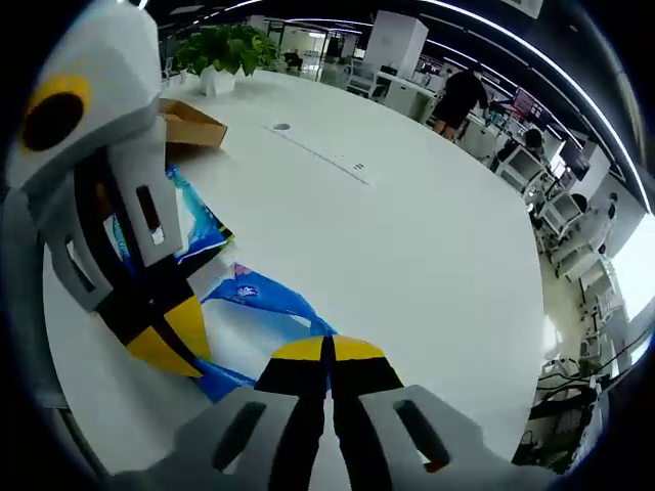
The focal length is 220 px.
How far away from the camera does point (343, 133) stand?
462 mm

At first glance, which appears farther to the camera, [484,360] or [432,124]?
[432,124]

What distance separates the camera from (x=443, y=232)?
0.309 meters

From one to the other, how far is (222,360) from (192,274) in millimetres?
94

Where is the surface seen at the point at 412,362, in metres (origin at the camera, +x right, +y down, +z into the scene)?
(0.083, 0.119, 0.177)

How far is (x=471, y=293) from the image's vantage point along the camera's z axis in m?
0.245

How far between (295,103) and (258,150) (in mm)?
342

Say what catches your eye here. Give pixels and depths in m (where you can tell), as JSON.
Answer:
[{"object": "potted plant", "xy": [230, 46]}, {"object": "brown cardboard shoe box", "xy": [189, 125], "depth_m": 0.237}]

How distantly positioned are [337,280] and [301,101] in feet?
2.054

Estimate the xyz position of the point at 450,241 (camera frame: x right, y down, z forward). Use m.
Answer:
(0.192, 0.000, 0.300)

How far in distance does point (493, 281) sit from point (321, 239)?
0.281 m

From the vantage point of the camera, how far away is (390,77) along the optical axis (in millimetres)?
2366

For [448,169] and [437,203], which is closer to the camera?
[437,203]

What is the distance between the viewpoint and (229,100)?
534 mm

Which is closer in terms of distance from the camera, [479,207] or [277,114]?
[479,207]

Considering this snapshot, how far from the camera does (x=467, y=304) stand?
0.232m

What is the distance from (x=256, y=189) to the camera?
28.5cm

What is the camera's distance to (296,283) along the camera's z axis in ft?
0.690
